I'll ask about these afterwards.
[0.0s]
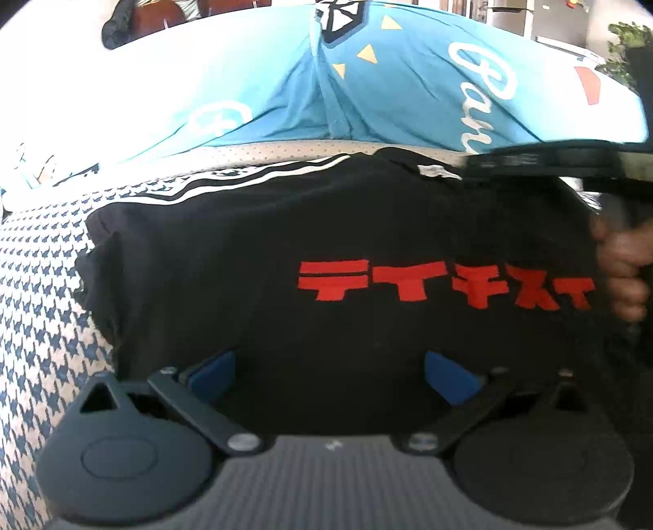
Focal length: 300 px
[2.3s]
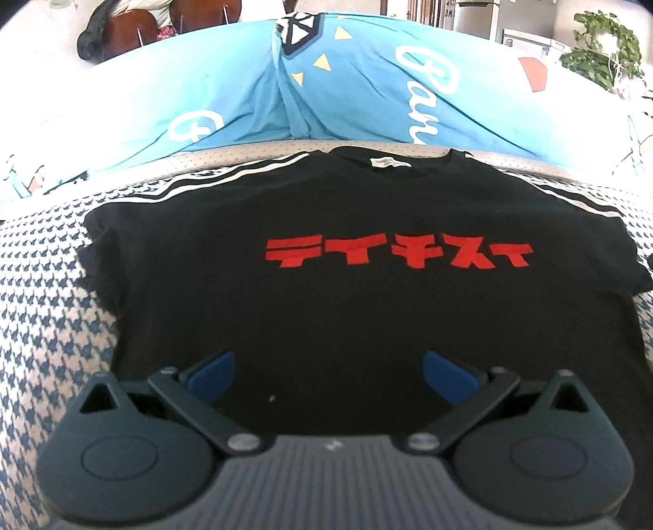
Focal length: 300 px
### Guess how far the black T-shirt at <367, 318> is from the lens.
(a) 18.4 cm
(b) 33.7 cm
(a) 18.4 cm

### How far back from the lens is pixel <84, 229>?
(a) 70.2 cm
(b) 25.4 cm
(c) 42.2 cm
(b) 25.4 cm

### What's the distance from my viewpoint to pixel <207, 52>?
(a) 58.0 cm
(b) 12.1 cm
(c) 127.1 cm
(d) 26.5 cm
(d) 26.5 cm

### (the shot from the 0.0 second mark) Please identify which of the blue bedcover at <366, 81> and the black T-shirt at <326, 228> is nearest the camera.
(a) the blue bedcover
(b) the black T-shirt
(b) the black T-shirt

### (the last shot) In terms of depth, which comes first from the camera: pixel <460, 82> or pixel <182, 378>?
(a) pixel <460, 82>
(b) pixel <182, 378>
(b) pixel <182, 378>

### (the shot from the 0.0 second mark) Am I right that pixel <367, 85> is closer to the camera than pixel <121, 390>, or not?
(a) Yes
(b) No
(b) No

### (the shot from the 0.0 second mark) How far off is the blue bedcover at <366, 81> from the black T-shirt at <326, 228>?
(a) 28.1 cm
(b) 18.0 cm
(b) 18.0 cm

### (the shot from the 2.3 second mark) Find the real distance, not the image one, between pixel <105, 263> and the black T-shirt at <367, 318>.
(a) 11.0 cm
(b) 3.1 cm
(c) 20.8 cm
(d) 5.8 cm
(c) 20.8 cm

